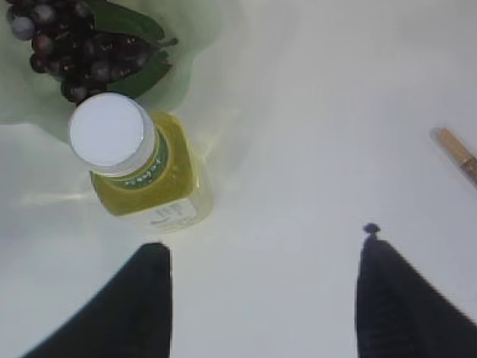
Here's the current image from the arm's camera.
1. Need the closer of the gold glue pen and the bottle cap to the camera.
bottle cap
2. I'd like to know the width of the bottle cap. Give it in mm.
44
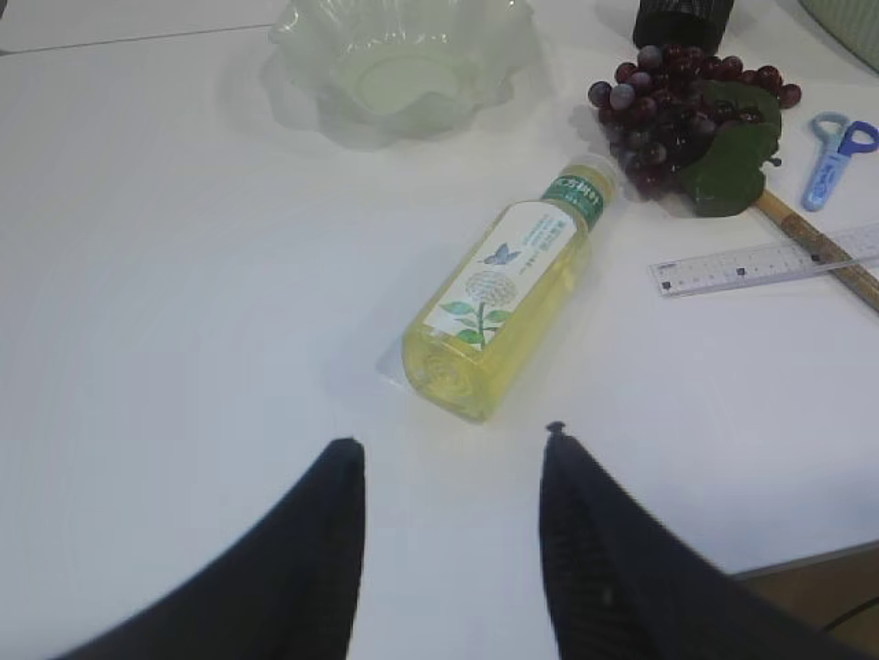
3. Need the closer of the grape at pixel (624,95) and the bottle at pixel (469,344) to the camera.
bottle
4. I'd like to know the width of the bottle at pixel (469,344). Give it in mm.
64
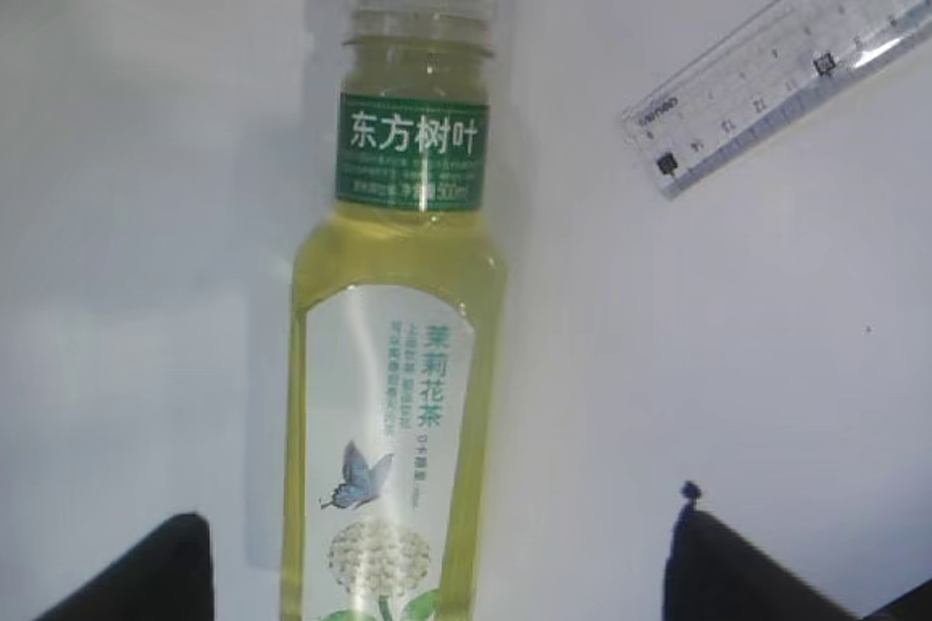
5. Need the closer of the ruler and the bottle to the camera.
bottle
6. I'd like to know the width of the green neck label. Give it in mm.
26
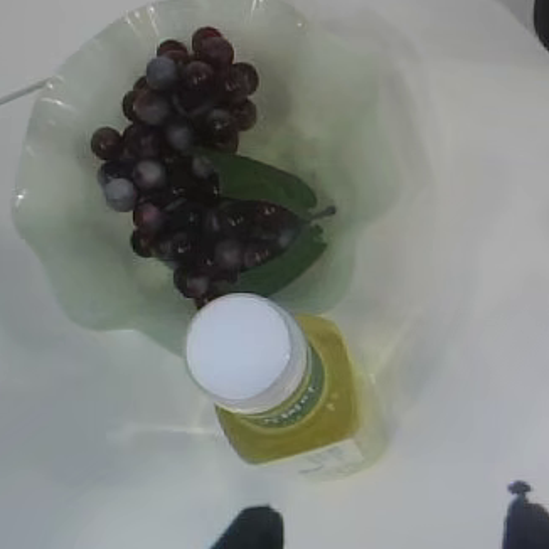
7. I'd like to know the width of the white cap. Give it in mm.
43
